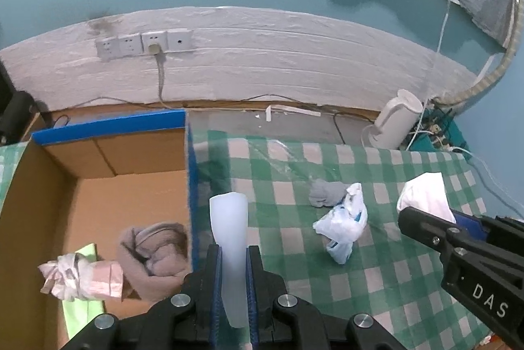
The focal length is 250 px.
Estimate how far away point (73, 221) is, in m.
0.308
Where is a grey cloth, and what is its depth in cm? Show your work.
Position in the image: (323, 194)
Endpoints: (326, 206), (330, 181)
Size in pixels = √((330 - 326)² + (206 - 181)²) = 25 px
Actual size ≈ 3.3 cm
Distance = focal length · actual size / size in pixels = 250 · 3.3 / 25 = 33.0 cm
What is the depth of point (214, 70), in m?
0.809
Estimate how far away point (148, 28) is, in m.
0.648
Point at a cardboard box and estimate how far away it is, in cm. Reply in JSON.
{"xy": [86, 182], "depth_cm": 34.1}
